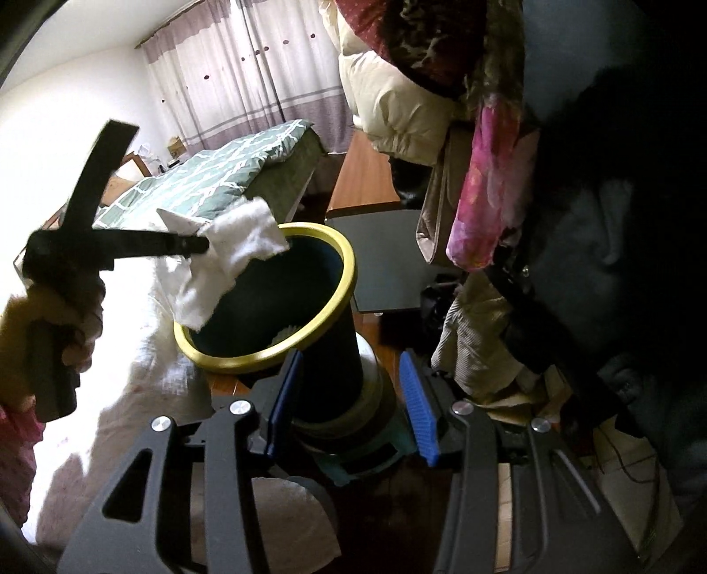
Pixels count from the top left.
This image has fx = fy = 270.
Query: Estimate the distance that separates the point at (x=242, y=278) and the towel located at (x=229, y=265). (Unit: centimetres)
Result: 15.6
Query: Camera-to-towel located at (x=229, y=265) range? (Unit: centimetres)
Result: 24.0
Query: Calculate the distance from the point at (x=313, y=89) to the point at (x=221, y=141). (Unit: centimetres)
Result: 124.6
Query: Could you estimate how far the point at (x=354, y=204) is from the camera? (Unit: centimetres)
Result: 63.6
Query: What's the depth to the point at (x=255, y=262)? (Unit: centimetres)
Result: 38.7
Query: what is distance of the point at (x=313, y=89) to the camera
(Unit: centimetres)
Result: 224.5
